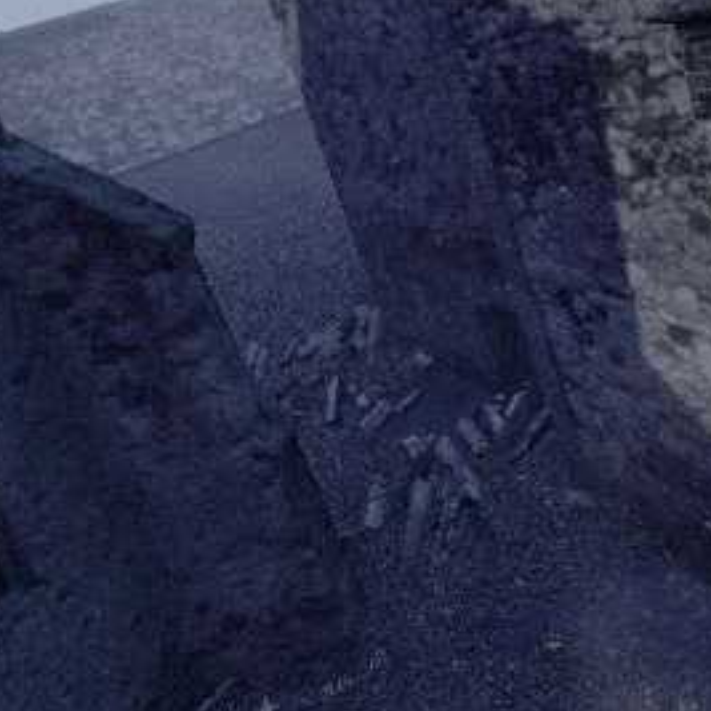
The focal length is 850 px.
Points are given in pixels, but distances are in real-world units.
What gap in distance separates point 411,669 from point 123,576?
7.68ft

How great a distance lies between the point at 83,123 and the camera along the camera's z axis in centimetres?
3131

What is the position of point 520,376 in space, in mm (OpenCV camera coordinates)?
(2199, 211, 11245)

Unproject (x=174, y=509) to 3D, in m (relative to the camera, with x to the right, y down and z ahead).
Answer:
(-1.36, 1.11, 7.24)

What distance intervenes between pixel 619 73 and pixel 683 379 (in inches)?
90.7

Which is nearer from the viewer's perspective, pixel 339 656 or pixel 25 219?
pixel 25 219

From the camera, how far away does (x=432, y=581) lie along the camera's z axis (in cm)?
791

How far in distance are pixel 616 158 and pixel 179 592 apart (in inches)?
191

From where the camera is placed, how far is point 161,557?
7413 mm

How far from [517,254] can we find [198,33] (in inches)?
1187

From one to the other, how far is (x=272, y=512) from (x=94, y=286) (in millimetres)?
2248

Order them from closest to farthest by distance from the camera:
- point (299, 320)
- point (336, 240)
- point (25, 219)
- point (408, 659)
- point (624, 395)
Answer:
1. point (25, 219)
2. point (624, 395)
3. point (408, 659)
4. point (299, 320)
5. point (336, 240)

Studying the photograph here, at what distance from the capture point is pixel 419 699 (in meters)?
6.84

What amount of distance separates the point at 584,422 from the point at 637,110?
3492mm

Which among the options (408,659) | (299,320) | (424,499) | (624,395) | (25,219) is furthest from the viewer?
(299,320)

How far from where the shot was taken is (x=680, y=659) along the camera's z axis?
6.45 meters

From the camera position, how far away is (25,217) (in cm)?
629

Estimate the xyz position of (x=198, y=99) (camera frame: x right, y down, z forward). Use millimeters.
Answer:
(-5901, -9839, 31942)

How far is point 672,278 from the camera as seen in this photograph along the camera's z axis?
5.60 m

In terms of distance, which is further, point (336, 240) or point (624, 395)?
point (336, 240)

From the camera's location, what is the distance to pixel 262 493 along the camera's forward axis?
7.14m

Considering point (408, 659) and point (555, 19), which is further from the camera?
point (408, 659)

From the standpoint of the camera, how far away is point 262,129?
104ft
